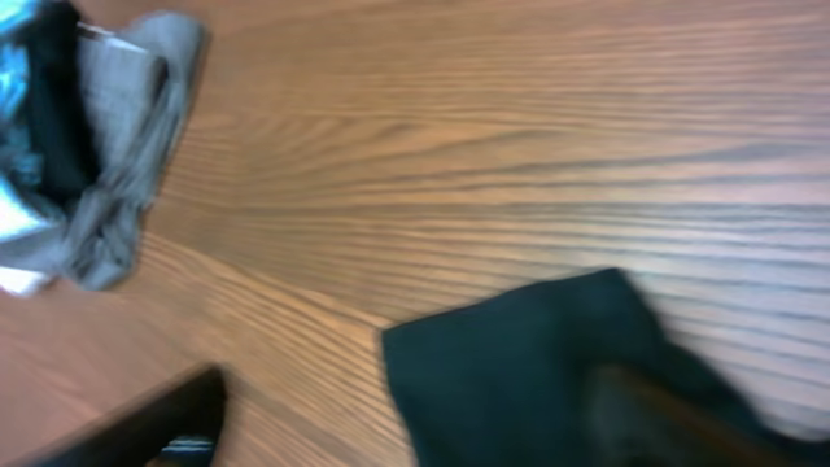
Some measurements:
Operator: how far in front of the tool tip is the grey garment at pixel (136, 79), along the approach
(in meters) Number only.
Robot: 0.334
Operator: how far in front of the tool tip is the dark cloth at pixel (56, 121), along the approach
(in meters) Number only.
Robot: 0.292
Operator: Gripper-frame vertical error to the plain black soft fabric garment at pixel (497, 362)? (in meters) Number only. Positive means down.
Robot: 0.068
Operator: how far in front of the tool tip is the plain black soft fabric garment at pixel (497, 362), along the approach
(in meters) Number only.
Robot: 0.084
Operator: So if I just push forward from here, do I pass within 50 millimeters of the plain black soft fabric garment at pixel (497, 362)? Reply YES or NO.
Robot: NO
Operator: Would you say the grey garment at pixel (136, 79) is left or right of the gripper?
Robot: left
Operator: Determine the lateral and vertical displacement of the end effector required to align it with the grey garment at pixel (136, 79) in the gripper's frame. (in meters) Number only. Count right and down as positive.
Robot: -0.256, -0.039
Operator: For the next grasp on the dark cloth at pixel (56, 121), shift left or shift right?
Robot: left
